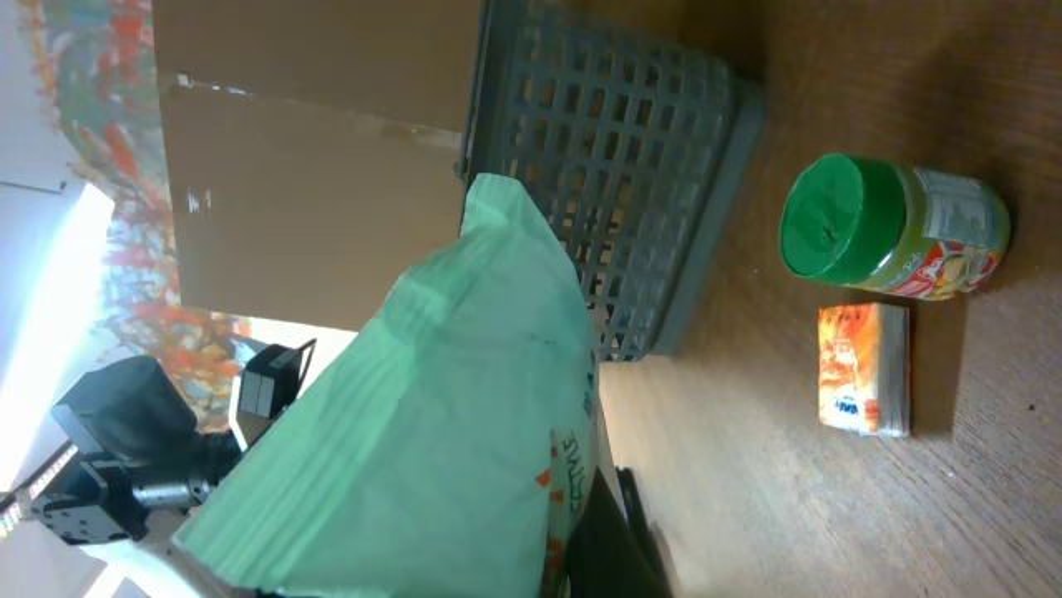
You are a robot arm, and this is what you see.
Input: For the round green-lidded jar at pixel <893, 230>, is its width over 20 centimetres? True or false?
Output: False.
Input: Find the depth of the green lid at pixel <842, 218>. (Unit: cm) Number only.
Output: 26.5
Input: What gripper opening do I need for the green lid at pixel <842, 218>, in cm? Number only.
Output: 6.2
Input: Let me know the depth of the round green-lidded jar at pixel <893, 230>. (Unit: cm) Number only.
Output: 25.2
